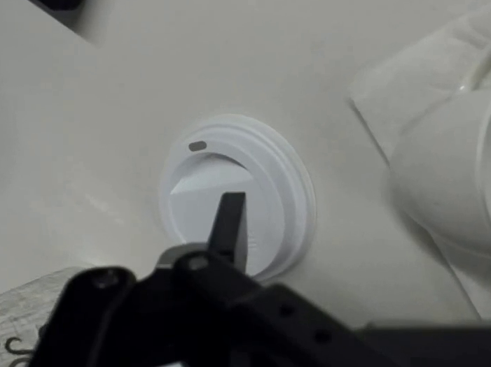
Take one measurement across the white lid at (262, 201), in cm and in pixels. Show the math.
True span: about 8.3 cm
Edge pixels: (168, 158), (314, 226)
Span in pixels = sqrt((314 - 168)^2 + (226 - 158)^2) = 161 px
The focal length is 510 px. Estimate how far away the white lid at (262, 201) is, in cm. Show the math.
Distance = focal length * true span / span in pixels = 510 * 8.3 / 161 = 26.3 cm
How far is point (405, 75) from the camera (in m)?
0.223
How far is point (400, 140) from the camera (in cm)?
22.3
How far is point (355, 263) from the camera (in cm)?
25.8
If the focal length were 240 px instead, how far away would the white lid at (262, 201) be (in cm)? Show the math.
Distance = focal length * true span / span in pixels = 240 * 8.3 / 161 = 12.4 cm
